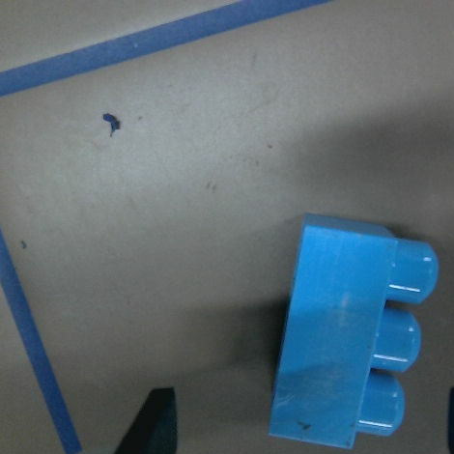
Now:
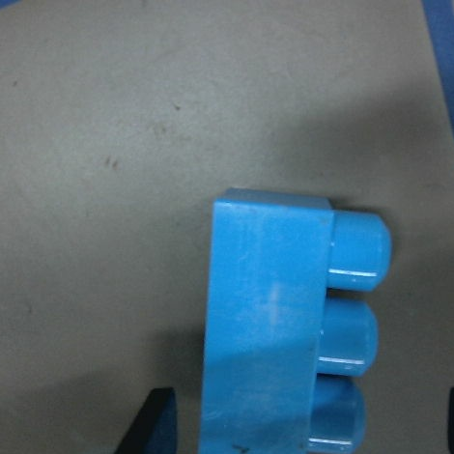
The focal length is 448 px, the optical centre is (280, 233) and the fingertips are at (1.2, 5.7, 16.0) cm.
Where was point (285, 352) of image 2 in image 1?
[348, 349]
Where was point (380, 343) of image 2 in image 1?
[421, 346]
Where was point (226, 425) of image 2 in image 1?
[294, 405]
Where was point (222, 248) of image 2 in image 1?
[307, 264]
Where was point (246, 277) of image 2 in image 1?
[324, 288]
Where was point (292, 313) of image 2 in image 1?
[356, 318]
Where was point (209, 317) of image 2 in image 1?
[289, 317]
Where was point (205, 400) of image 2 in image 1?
[279, 383]
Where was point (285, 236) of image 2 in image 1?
[358, 257]
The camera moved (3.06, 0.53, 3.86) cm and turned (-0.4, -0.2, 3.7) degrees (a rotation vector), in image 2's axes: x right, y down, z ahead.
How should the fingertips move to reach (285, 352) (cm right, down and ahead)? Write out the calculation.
In image 1: (348, 349)
Lens distortion: small
With the camera's turn undone = (348, 349) rotated by (0.4, 0.2, -3.7) degrees = (357, 341)
Disparity in x = 357 - 285 = 72 px
Pixels from centre = 357 - 280 = 77 px
Depth = (focal length * move right - pixels from centre * move ahead) / disparity = (448 * 3.06 - 77 * 3.86) / 72 = (1370.88 - 297.22) / 72 = 1073.66 / 72 = 14.9 cm
Right of the camera = (x - centre x) * depth / focal length = (285 - 280) * 14.9 / 448 = 0.2 cm
Down from the camera = (y - centre y) * depth / focal length = (352 - 233) * 14.9 / 448 = 4.0 cm
Offset = (right, down, depth) - fingertips = (0.2, 4.0, 14.9) - (1.2, 5.7, 16.0) = (-1.0, -1.7, -1.1) cm
If I closed now, would that point be between the fingertips? no
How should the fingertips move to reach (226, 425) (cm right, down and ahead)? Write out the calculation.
In image 1: (294, 405)
Lens distortion: small
With the camera's turn undone = (294, 405) rotated by (0.4, 0.2, -3.7) degrees = (306, 400)
Disparity in x = 306 - 226 = 80 px
Pixels from centre = 306 - 280 = 26 px
Depth = (focal length * move right - pixels from centre * move ahead) / disparity = (448 * 3.06 - 26 * 3.86) / 80 = (1370.88 - 100.36) / 80 = 1270.52 / 80 = 15.9 cm
Right of the camera = (x - centre x) * depth / focal length = (226 - 280) * 15.9 / 448 = -1.9 cm
Down from the camera = (y - centre y) * depth / focal length = (425 - 233) * 15.9 / 448 = 6.8 cm
Offset = (right, down, depth) - fingertips = (-1.9, 6.8, 15.9) - (1.2, 5.7, 16.0) = (-3.1, 1.1, -0.1) cm
If I closed now, would that point be between the fingertips? maybe
